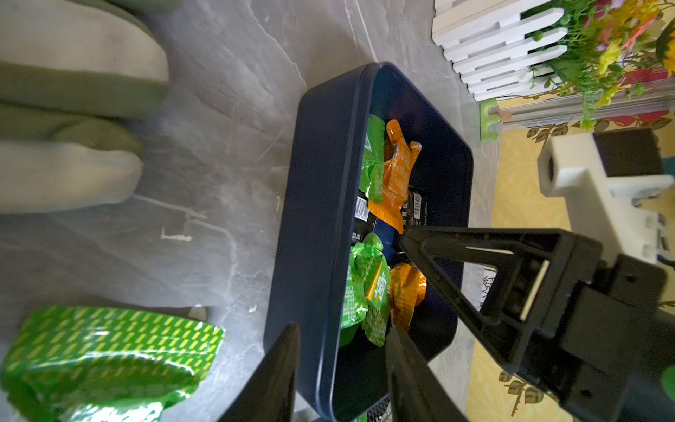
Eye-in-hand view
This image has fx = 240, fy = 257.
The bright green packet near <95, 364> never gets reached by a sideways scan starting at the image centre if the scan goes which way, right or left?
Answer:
Right.
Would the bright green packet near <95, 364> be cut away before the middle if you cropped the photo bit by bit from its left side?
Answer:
Yes.
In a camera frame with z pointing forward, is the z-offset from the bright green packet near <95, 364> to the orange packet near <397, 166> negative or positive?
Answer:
Positive.
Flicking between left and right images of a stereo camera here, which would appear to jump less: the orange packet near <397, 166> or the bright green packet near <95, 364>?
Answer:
The orange packet.
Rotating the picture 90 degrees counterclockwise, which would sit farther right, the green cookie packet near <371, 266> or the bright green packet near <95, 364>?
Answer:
The bright green packet.
